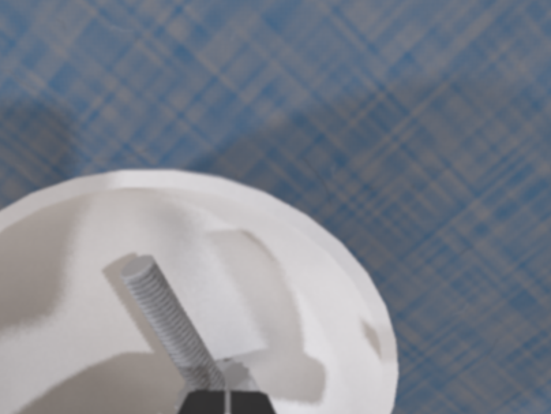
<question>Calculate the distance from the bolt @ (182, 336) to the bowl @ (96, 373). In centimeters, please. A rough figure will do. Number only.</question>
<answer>3</answer>
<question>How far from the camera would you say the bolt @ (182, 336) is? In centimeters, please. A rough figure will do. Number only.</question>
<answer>13</answer>
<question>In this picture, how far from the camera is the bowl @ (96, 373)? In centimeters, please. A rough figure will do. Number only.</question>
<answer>15</answer>
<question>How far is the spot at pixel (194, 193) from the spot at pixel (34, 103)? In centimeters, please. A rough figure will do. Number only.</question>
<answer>4</answer>
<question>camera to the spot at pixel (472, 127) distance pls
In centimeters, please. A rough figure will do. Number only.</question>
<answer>13</answer>
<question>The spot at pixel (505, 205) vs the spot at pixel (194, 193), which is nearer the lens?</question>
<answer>spot at pixel (194, 193)</answer>
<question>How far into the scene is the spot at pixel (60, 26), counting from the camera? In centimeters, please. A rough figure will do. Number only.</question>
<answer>11</answer>
